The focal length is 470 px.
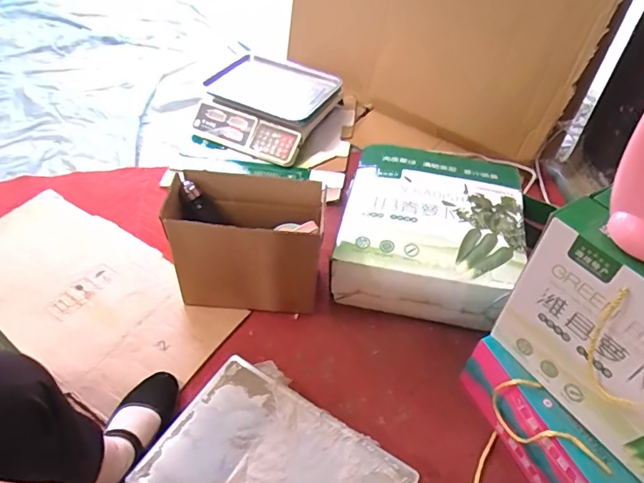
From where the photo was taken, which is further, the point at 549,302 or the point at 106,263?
the point at 106,263

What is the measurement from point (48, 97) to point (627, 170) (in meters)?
1.702

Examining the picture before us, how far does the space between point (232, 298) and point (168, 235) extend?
199 millimetres

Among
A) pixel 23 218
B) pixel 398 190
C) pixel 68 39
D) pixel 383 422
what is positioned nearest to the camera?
pixel 383 422

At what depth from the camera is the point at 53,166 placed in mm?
1273

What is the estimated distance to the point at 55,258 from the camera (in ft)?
3.438

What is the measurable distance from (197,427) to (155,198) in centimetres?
67.4

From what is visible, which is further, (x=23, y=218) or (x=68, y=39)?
(x=68, y=39)

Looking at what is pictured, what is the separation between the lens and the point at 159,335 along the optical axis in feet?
2.940

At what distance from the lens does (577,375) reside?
2.118ft

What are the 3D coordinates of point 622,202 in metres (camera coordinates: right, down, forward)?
(0.344, -0.045, 0.535)

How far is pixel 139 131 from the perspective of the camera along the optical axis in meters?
1.384

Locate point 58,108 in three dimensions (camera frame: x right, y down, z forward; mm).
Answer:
(-847, -426, 1500)

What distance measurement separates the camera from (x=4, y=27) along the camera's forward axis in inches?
74.10

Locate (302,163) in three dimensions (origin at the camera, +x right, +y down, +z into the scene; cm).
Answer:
(-5.3, -21.4, 128.2)

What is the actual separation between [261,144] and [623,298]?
0.951 m

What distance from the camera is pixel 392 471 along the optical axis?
0.651 m

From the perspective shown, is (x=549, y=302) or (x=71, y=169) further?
(x=71, y=169)

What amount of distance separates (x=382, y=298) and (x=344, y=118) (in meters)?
0.660

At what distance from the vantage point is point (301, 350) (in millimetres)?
870

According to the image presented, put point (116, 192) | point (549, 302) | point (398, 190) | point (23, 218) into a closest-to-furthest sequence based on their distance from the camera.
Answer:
point (549, 302)
point (398, 190)
point (23, 218)
point (116, 192)

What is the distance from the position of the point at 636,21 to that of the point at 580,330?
833mm

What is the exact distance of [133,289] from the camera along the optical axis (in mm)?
974
